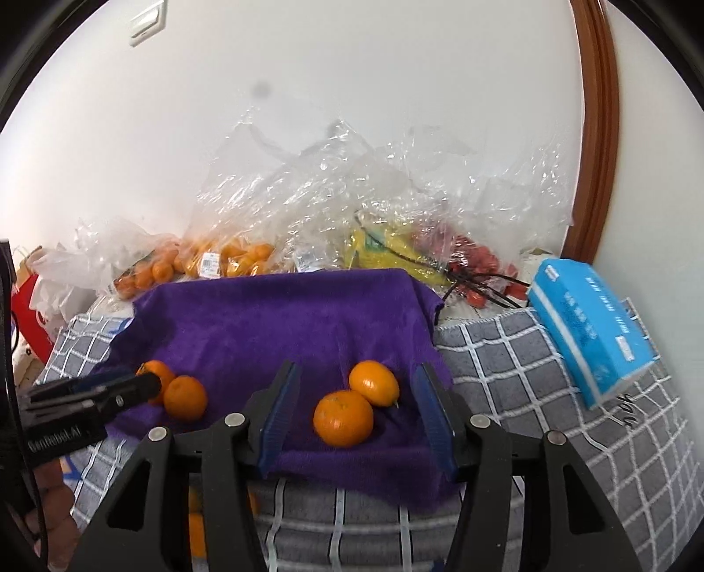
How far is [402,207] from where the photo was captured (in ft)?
0.96

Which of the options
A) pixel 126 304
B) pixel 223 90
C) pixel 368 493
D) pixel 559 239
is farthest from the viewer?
pixel 559 239

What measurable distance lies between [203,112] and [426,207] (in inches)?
14.70

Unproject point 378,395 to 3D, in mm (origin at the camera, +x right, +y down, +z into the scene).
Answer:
(15, 70, 187)

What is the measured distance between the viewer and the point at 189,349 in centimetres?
25.6

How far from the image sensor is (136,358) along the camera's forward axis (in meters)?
0.23

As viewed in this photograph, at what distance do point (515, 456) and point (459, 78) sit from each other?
1.457ft

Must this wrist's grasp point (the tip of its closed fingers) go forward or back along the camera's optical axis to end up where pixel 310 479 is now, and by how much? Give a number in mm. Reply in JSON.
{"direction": "forward", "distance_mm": 22}

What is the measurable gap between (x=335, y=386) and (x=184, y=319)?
21.8 centimetres

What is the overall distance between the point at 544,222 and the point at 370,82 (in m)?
0.34

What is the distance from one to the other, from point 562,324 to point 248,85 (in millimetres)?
506

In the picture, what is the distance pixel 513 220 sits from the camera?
1.062 feet

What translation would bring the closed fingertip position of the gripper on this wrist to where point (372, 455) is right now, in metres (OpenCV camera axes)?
(0.008, 0.057, 0.014)

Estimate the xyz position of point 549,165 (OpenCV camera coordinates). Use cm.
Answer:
(27.1, -18.8, 27.5)

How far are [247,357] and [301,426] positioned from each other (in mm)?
96

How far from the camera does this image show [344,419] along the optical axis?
167 mm

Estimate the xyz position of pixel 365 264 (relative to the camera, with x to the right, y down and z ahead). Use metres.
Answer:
(0.010, -0.042, 0.321)

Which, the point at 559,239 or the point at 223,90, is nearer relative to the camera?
the point at 223,90

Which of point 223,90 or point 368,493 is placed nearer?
point 368,493

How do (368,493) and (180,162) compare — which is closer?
(368,493)

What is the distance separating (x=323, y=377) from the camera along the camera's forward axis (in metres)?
0.23

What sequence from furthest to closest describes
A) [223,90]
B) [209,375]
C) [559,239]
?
1. [559,239]
2. [223,90]
3. [209,375]

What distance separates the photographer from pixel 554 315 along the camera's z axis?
22.5 cm

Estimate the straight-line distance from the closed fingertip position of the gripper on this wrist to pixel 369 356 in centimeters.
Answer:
11.7

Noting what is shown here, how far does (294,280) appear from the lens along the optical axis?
301mm

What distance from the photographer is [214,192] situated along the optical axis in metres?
0.33

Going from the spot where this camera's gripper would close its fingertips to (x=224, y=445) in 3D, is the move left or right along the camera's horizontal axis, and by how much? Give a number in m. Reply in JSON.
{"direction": "left", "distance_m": 0.039}
